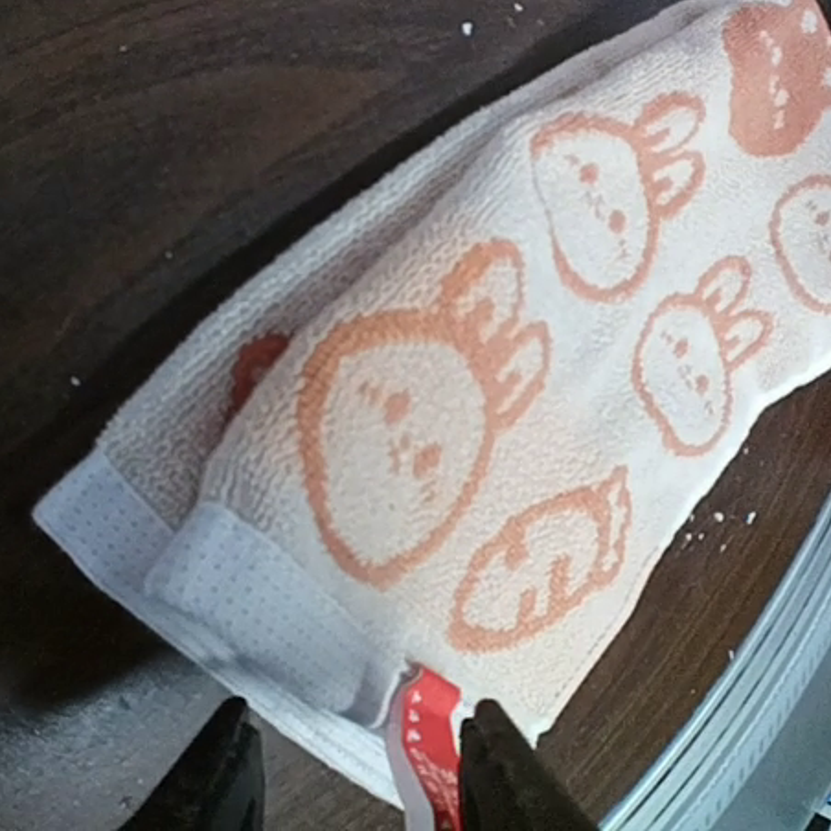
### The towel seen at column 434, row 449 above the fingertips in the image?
yes

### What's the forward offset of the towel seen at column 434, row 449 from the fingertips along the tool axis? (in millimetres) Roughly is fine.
39 millimeters

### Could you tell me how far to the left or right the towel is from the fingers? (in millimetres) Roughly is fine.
14 millimeters right

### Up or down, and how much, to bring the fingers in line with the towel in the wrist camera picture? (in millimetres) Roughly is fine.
32 millimeters up

